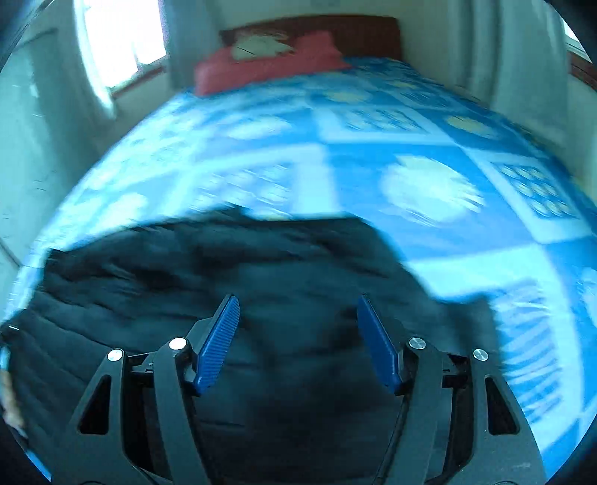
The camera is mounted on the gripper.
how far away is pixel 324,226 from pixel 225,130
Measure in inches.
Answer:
14.9 inches.
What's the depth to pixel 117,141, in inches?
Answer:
58.3 inches.
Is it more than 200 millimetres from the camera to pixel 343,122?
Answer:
Yes.
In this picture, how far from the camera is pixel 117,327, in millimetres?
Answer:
152 millimetres.
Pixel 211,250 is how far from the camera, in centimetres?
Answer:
19.8 centimetres.
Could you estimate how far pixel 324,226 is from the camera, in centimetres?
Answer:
21.6 centimetres.
